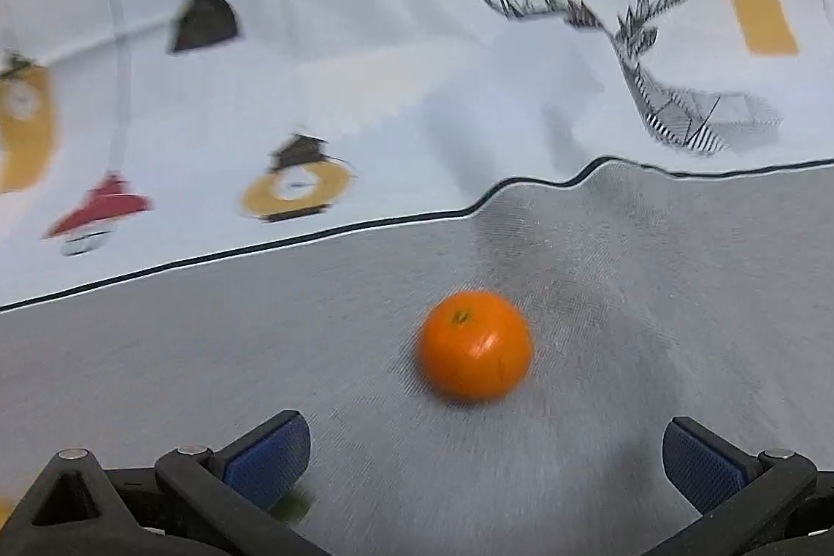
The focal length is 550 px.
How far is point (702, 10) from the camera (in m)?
0.366
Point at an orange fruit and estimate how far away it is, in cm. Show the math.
Location: (476, 345)
Edges: (414, 352), (532, 341)
Span in pixels = √((532 - 414)² + (352 - 341)²) = 119 px
Physical span ≈ 4.1 cm
Distance = focal length · physical span / span in pixels = 550 · 4.1 / 119 = 18.9 cm
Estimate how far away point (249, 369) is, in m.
0.200
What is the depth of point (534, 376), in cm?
19.3
